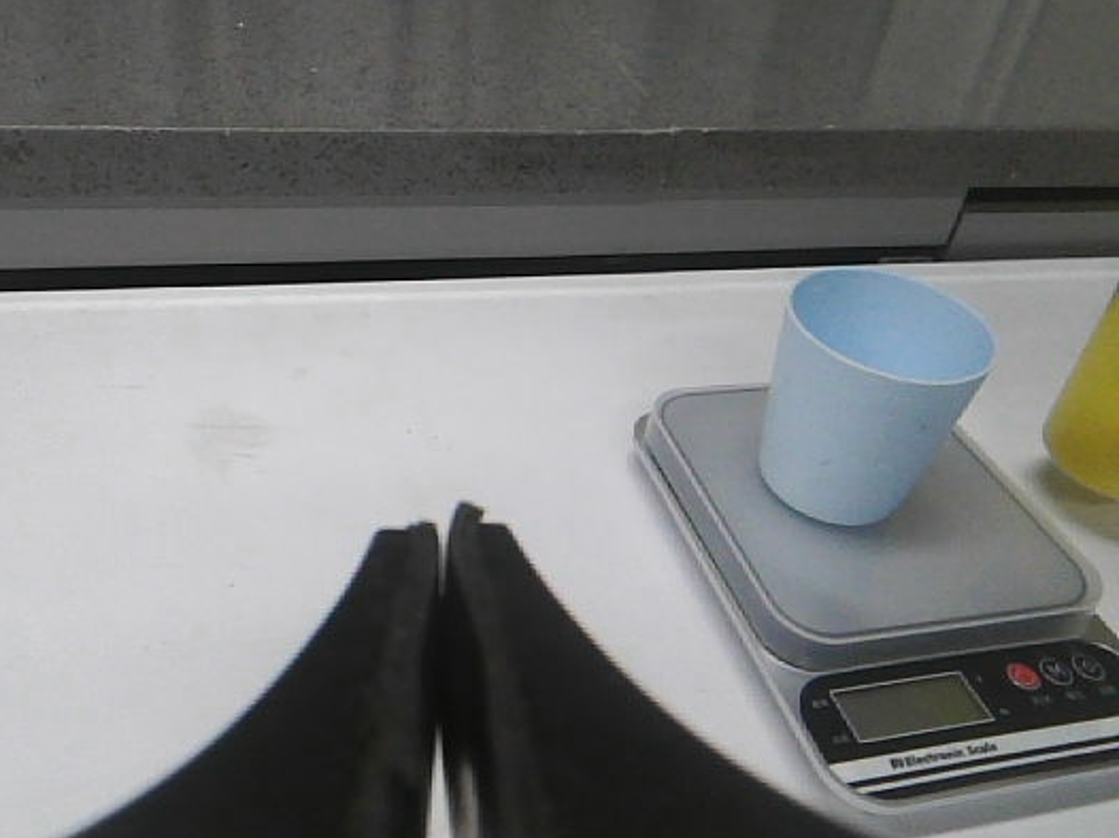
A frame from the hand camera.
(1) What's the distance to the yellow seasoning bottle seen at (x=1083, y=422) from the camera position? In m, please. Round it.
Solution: From the viewpoint of this photo, the yellow seasoning bottle seen at (x=1083, y=422) is 0.45 metres away.
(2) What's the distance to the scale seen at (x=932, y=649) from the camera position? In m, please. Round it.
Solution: From the viewpoint of this photo, the scale seen at (x=932, y=649) is 0.38 metres away.
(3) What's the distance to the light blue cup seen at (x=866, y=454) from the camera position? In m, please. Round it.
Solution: From the viewpoint of this photo, the light blue cup seen at (x=866, y=454) is 0.39 metres away.
